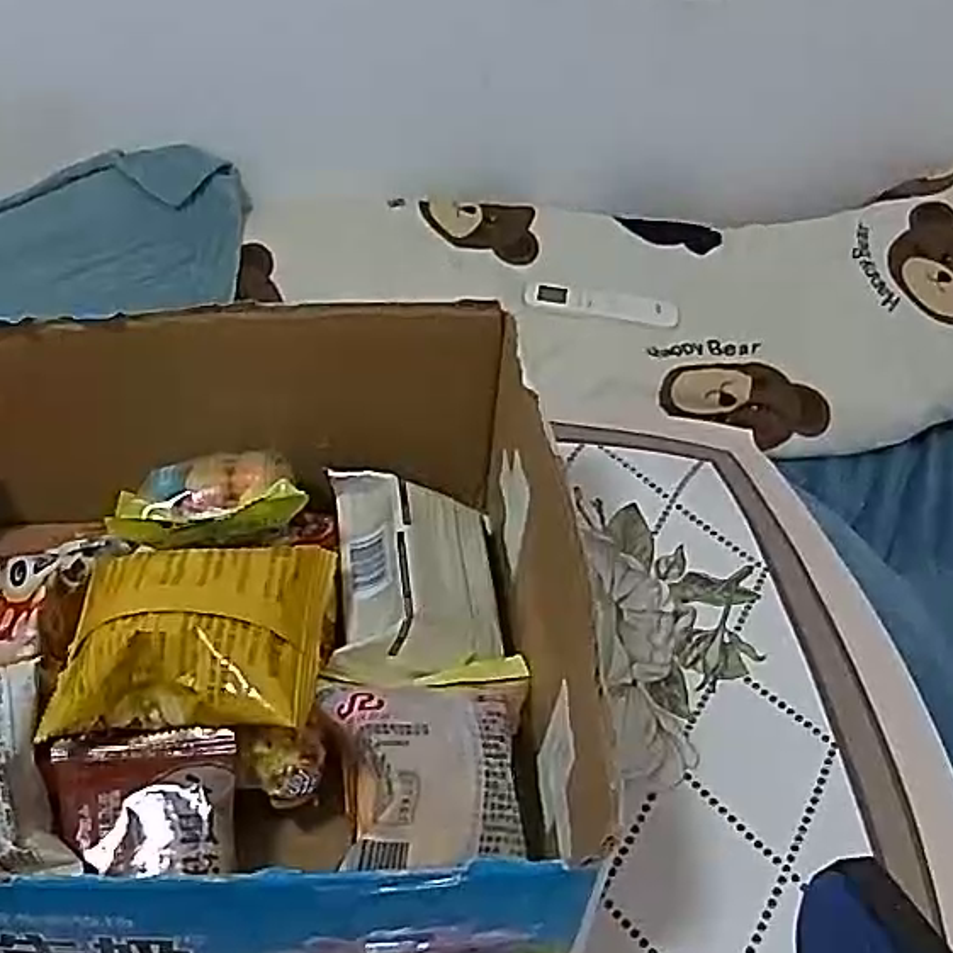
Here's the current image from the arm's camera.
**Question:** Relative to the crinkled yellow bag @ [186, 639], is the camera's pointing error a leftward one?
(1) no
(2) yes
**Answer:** 1

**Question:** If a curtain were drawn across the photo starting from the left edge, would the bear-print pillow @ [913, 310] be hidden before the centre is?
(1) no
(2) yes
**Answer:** 1

